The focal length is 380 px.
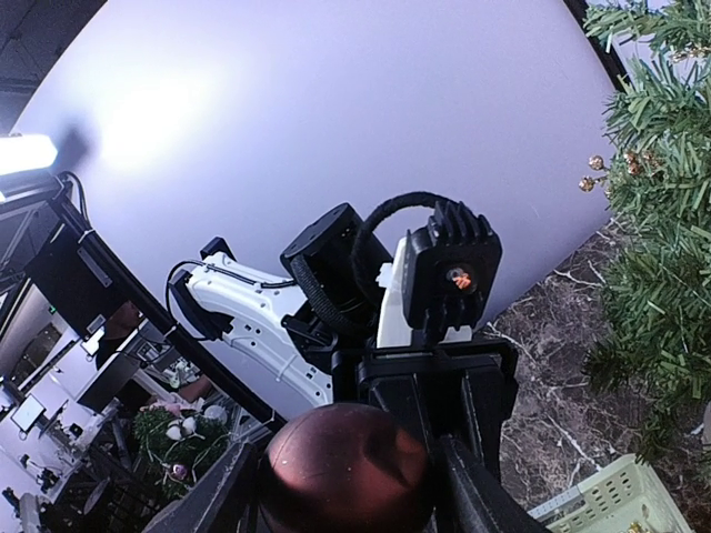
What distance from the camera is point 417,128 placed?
603 mm

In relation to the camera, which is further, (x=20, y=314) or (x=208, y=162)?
(x=20, y=314)

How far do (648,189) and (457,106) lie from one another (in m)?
0.51

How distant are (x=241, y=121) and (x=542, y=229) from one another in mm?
586

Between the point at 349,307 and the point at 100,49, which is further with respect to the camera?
the point at 100,49

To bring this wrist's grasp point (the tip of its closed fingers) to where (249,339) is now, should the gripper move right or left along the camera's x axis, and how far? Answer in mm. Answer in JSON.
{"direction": "left", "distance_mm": 129}

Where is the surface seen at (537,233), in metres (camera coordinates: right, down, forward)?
(0.371, -0.065, 0.672)

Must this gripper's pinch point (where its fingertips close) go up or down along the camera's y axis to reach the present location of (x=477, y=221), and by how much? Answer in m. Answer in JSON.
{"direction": "up", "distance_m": 0.070}

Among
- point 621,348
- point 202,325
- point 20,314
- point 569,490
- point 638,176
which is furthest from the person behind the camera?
point 20,314

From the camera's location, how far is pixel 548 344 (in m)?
0.52

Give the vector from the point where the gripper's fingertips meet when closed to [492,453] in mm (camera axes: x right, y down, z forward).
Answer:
(63, 29, 49)

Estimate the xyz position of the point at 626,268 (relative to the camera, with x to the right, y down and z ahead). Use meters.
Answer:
(0.143, 0.000, 0.158)

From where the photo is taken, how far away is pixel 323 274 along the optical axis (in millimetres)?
246

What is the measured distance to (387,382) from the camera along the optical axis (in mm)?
169

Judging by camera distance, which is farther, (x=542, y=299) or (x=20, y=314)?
(x=20, y=314)

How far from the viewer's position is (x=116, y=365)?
0.82 m

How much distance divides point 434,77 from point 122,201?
0.60 m

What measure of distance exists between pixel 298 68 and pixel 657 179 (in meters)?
0.56

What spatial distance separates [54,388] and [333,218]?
3.77m

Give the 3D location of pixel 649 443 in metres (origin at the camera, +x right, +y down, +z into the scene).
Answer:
(0.179, 0.104, 0.157)

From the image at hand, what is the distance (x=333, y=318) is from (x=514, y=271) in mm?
555

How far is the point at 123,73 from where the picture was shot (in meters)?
0.54

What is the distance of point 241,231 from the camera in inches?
25.54

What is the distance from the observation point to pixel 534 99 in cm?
59.0

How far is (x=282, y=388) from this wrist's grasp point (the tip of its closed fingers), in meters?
0.70

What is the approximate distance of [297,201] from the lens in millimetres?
636

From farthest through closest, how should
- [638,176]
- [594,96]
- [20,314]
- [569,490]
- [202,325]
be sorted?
1. [20,314]
2. [594,96]
3. [202,325]
4. [569,490]
5. [638,176]
